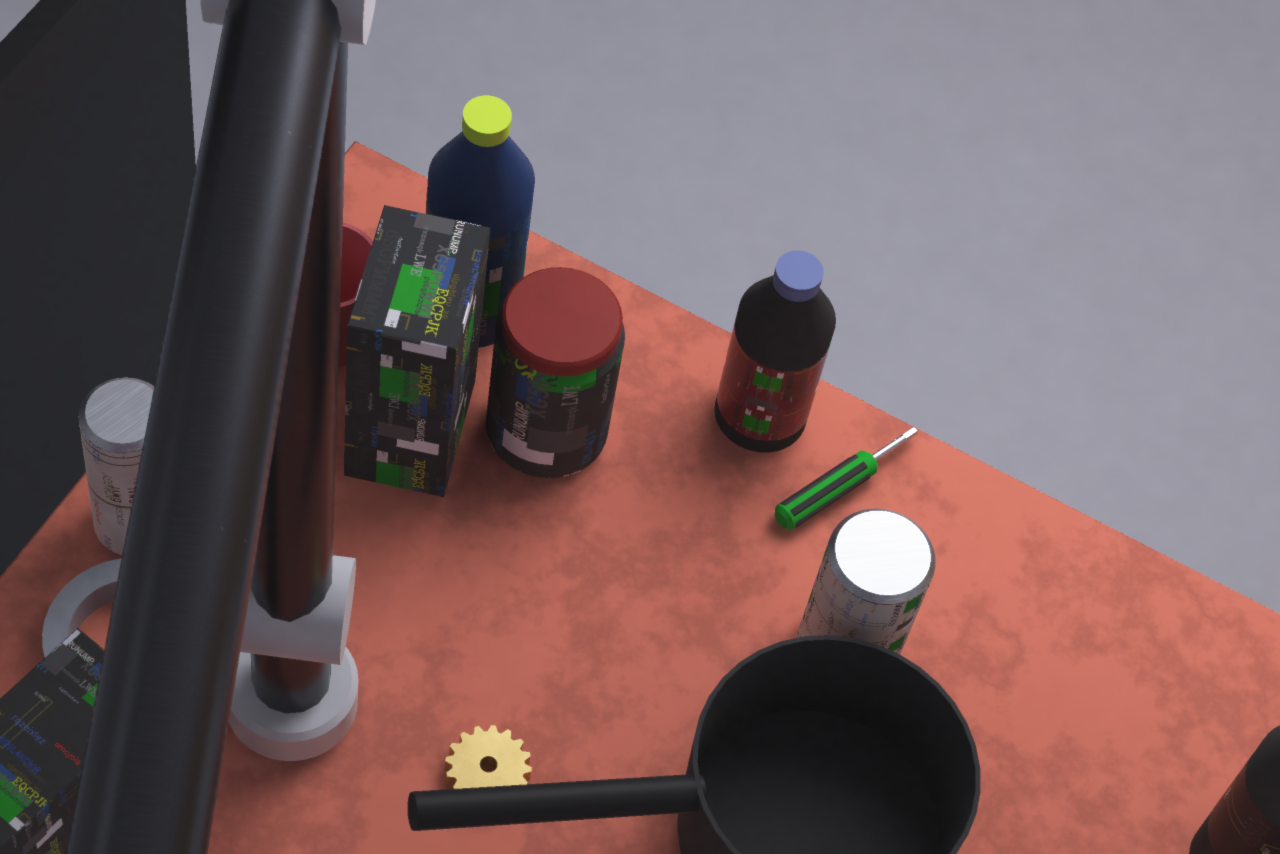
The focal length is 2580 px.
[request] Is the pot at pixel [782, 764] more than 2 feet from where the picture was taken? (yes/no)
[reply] Yes.
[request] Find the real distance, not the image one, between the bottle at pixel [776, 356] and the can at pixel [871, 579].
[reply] 0.6 feet.
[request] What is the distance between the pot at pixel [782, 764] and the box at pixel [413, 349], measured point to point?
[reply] 1.1 feet.
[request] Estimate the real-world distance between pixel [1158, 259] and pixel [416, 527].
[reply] 4.1 feet.
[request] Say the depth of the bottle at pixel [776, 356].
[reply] 5.3 feet.
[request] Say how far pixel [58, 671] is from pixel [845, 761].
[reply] 1.7 feet.
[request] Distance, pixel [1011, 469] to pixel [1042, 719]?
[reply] 3.0 feet.
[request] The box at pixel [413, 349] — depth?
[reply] 5.1 feet.
